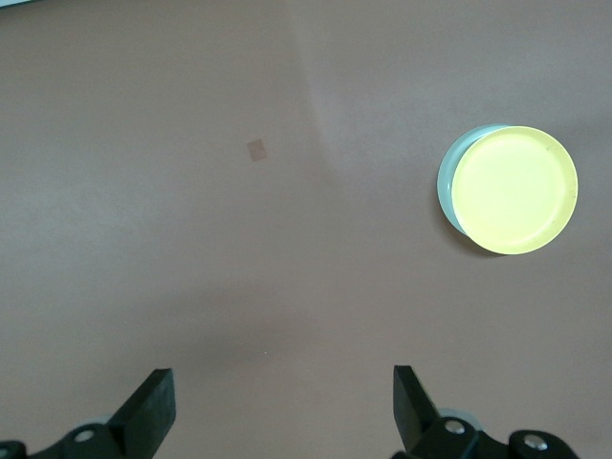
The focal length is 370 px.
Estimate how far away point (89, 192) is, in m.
0.571
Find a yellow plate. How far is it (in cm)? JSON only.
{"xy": [514, 181], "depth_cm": 54.4}
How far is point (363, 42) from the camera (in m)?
0.549
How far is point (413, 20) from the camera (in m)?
0.546
